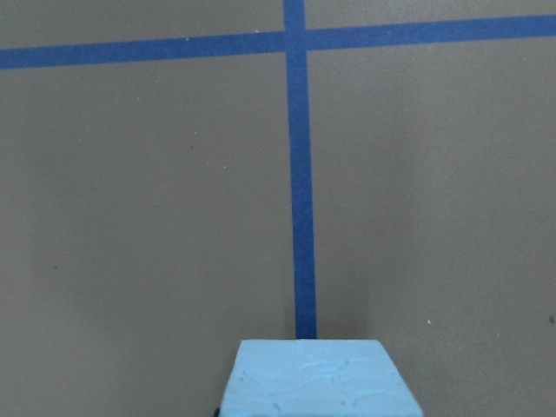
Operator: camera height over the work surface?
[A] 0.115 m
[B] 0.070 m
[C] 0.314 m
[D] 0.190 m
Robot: D
